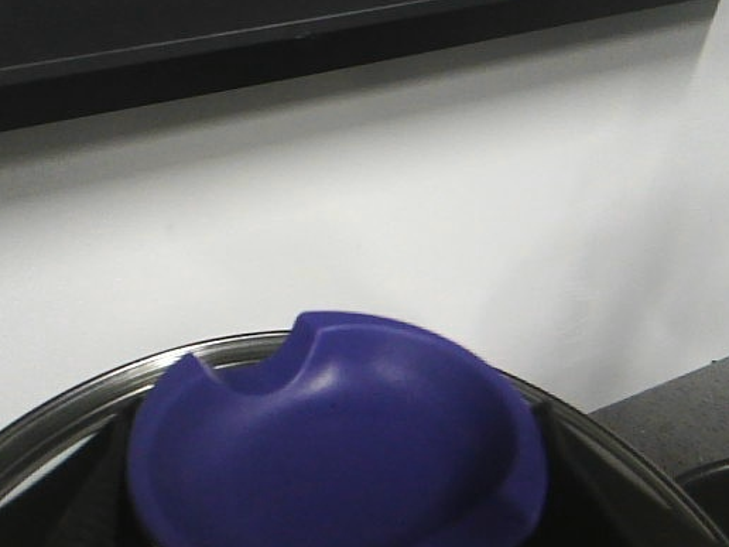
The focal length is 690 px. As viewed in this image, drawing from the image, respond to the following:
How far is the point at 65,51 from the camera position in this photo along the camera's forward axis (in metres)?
0.250

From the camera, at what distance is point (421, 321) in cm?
44.8

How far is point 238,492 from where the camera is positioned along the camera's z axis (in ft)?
0.343

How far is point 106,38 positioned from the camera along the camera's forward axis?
0.256m

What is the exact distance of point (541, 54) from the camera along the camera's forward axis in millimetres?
412

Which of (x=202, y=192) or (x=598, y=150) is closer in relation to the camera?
(x=202, y=192)

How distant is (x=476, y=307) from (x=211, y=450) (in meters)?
0.368

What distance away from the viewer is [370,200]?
40.0 centimetres

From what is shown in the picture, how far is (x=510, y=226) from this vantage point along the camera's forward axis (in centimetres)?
45.0

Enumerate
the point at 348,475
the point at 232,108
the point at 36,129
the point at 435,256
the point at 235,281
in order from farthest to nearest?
the point at 435,256 > the point at 235,281 > the point at 232,108 > the point at 36,129 > the point at 348,475

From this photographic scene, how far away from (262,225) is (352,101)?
0.083m

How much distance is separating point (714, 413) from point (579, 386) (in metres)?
0.102

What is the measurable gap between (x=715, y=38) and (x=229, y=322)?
360mm

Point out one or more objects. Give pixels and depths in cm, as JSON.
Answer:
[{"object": "steel-rimmed lid", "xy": [30, 427], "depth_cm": 16.0}]

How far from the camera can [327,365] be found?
12.3 centimetres

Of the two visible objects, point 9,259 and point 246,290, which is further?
point 246,290

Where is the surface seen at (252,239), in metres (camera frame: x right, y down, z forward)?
(-0.061, -0.019, 0.378)

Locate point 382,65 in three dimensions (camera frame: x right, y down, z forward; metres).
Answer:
(0.009, -0.112, 0.372)
